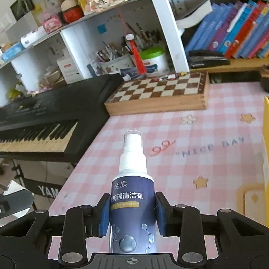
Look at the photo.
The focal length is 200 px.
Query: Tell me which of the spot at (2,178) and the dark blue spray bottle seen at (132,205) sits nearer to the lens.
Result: the dark blue spray bottle seen at (132,205)
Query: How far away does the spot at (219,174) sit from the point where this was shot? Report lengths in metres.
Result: approx. 0.326 m
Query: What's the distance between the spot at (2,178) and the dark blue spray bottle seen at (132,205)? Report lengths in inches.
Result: approx. 96.0 in
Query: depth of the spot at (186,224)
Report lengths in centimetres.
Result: approx. 7.5 cm
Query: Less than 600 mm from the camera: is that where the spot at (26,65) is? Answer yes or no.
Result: no
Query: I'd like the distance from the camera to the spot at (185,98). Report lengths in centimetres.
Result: approx. 48.6 cm
